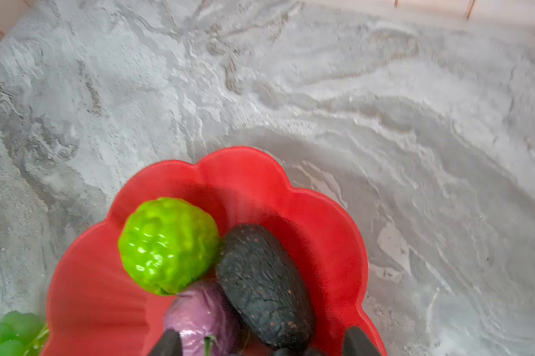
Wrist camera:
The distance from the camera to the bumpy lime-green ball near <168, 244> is 21.5 centimetres.
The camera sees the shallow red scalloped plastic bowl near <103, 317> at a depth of 25.9 centimetres.
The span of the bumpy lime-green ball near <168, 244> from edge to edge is 6.8 centimetres.
